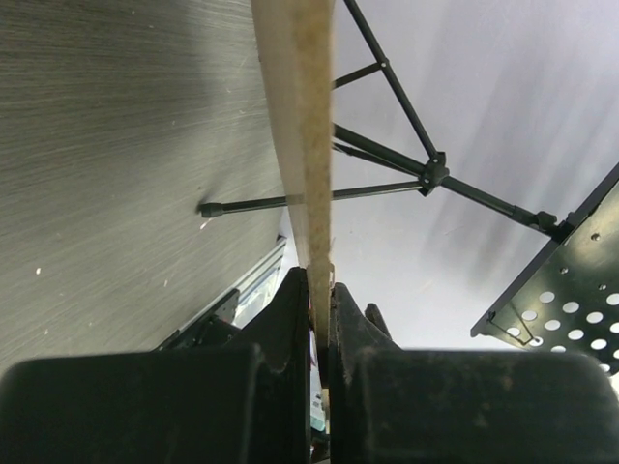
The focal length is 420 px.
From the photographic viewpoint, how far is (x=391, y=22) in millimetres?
688

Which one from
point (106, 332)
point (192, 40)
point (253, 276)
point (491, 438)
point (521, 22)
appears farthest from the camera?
point (253, 276)

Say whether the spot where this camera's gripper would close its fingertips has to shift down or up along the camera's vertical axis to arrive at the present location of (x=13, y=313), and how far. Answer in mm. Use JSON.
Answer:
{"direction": "down", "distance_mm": 41}

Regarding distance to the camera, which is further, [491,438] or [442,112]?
[442,112]

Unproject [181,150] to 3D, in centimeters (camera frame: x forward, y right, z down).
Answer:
(43.2, -13.0, -8.3)

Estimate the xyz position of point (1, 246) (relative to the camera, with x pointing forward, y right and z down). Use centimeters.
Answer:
(28.4, -20.2, 0.9)

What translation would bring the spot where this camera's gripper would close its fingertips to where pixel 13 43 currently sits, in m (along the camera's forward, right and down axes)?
(0.094, -0.172, -0.125)

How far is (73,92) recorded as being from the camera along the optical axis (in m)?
0.290

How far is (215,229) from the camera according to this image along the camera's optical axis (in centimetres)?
57.1

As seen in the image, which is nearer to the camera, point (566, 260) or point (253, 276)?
point (566, 260)

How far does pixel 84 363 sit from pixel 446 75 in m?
0.751

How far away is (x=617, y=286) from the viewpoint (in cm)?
58.0

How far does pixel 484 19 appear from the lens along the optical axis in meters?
0.641

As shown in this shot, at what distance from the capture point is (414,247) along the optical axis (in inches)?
31.99

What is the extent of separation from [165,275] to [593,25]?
2.287 feet

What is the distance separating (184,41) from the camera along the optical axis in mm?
374

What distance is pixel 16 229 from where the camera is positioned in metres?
0.290

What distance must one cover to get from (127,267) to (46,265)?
98 mm

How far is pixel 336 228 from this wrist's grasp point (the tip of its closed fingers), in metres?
0.708

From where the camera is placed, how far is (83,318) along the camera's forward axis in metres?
0.388

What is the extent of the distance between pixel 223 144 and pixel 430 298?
0.540 m

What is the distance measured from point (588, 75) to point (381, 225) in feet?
1.379

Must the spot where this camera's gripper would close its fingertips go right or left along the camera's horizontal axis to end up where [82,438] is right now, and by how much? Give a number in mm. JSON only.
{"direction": "left", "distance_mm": 22}

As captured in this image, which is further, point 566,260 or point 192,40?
point 566,260

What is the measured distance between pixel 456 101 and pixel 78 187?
1.959 ft

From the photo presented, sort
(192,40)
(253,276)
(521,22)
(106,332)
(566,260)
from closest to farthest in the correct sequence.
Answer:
(192,40)
(106,332)
(566,260)
(521,22)
(253,276)

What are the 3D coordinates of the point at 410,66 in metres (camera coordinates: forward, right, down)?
(0.702, 0.173, -0.283)
